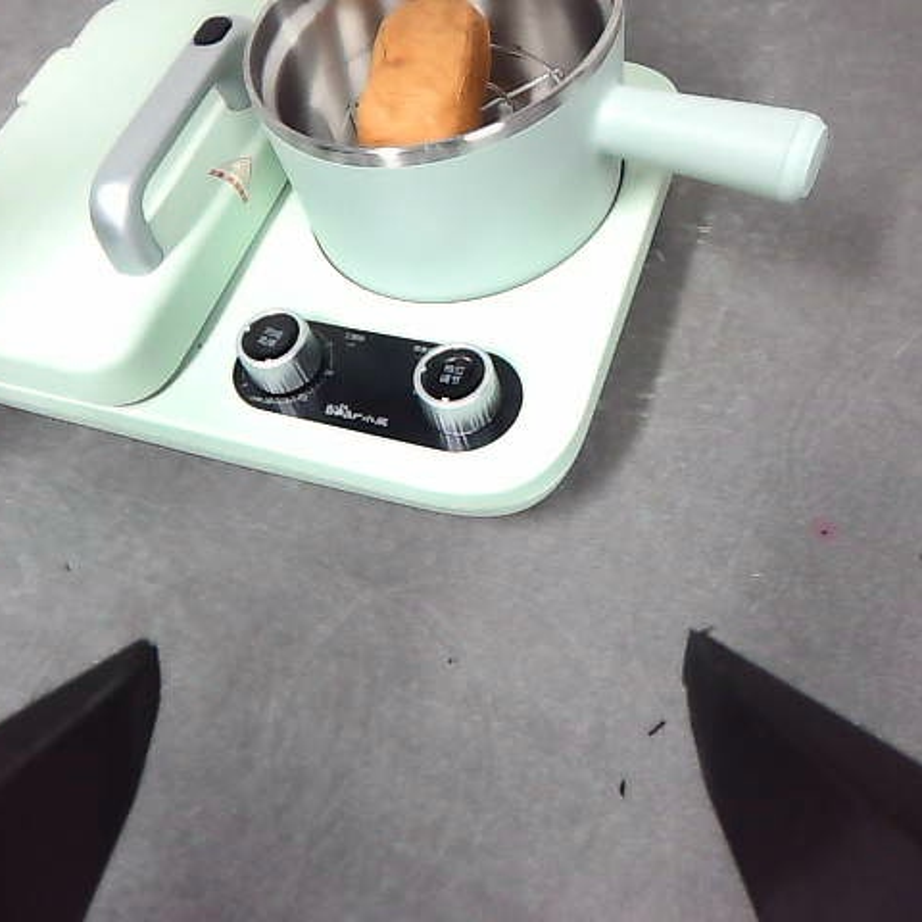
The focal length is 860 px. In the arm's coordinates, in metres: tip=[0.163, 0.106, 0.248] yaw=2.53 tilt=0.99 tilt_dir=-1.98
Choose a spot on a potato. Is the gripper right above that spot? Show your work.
Potato: at (421, 72)
Spot straight below the gripper: (601, 896)
Error right in the picture ≈ -0.027 m
Error up in the picture ≈ 0.283 m
Picture right, in the arm's axes = (cos(yaw), sin(yaw)) = (cos(2.53), sin(2.53)) = (-0.819, 0.574)
Picture up, in the arm's axes = (-sin(yaw), cos(yaw)) = (-0.574, -0.819)
Move = error right * picture right + error up * picture up = -0.027 * (-0.819, 0.574) + 0.283 * (-0.574, -0.819) = (-0.140, -0.247) m
Goal = tip + move = (0.163, 0.106) + (-0.140, -0.247) = (0.023, -0.141) m
Distance to move = sqrt((-0.140)^2 + (-0.247)^2) = 0.284 m
Lined up (within 0.02 m)? 0.284 >= 0.02, so no
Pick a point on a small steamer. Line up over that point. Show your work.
Small steamer: at (444, 194)
Spot straight below the gripper: (601, 896)
Error right in the picture ≈ -0.022 m
Error up in the picture ≈ 0.229 m
Picture right, in the arm's axes = (cos(yaw), sin(yaw)) = (cos(2.53), sin(2.53)) = (-0.819, 0.574)
Picture up, in the arm's axes = (-sin(yaw), cos(yaw)) = (-0.574, -0.819)
Move = error right * picture right + error up * picture up = -0.022 * (-0.819, 0.574) + 0.229 * (-0.574, -0.819) = (-0.113, -0.200) m
Goal = tip + move = (0.163, 0.106) + (-0.113, -0.200) = (0.050, -0.094) m
Distance to move = sqrt((-0.113)^2 + (-0.200)^2) = 0.230 m
Lined up before the move (within 0.02 m)? 0.230 >= 0.02, so no
